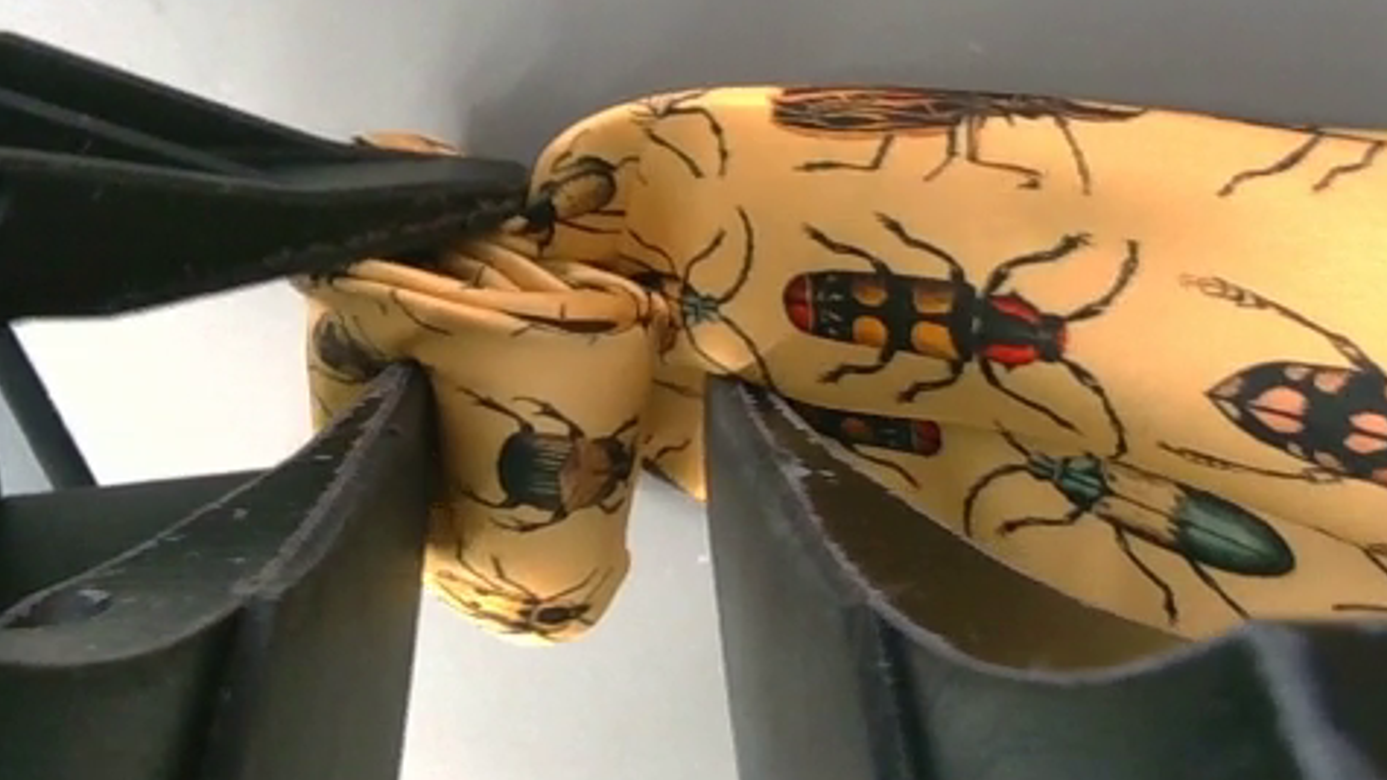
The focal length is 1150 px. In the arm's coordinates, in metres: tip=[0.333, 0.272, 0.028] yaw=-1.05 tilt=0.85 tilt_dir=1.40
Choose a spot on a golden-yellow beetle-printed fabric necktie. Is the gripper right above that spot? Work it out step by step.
Golden-yellow beetle-printed fabric necktie: at (1195, 366)
Where the gripper would land: (572, 387)
Error right in the picture ≈ 0.071 m
Error up in the picture ≈ 0.030 m
Picture right, in the arm's axes = (cos(yaw), sin(yaw)) = (cos(-1.05), sin(-1.05)) = (0.498, -0.867)
Picture up, in the arm's axes = (-sin(yaw), cos(yaw)) = (0.867, 0.498)
Move = error right * picture right + error up * picture up = 0.071 * (0.498, -0.867) + 0.030 * (0.867, 0.498) = (0.061, -0.047) m
Target = tip + move = (0.333, 0.272) + (0.061, -0.047) = (0.394, 0.225) m
Distance to move = sqrt(0.061^2 + (-0.047)^2) = 0.077 m
Lined up (within 0.02 m)? 0.077 >= 0.02, so no
